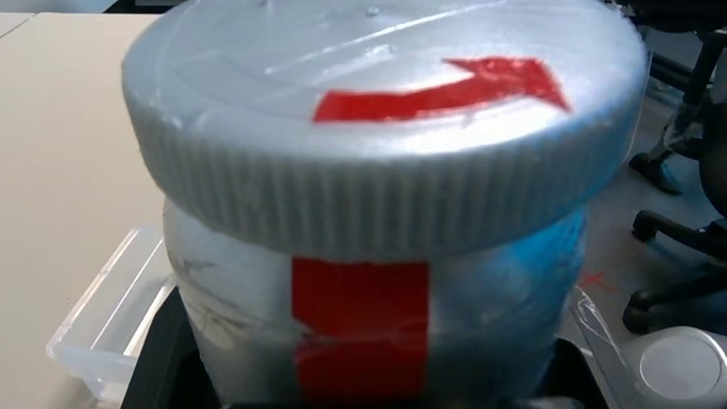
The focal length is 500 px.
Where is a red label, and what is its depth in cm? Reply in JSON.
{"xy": [498, 78], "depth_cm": 5.7}
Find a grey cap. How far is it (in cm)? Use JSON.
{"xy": [372, 111], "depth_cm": 5.4}
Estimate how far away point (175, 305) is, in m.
0.09
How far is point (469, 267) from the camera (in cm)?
6.0
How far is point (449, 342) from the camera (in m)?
0.06
